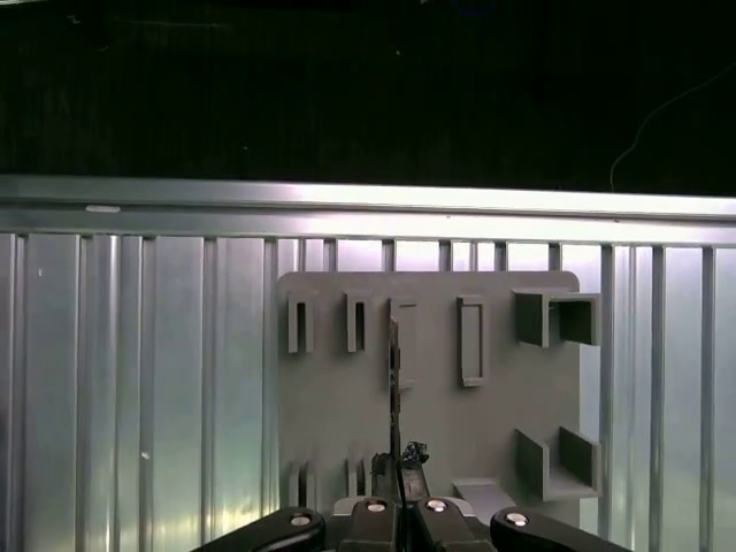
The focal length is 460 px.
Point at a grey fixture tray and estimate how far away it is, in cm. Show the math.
Location: (491, 399)
Edges: (279, 398), (578, 397)
Span in the image = sqrt((578 - 279)**2 + (398 - 397)**2) = 299 px
Real span ~ 20.5 cm
Depth = focal length * real span / span in the image = 460 * 20.5 / 299 = 31.5 cm
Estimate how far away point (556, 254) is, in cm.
32.4
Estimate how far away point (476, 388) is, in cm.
30.9
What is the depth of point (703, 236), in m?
0.333
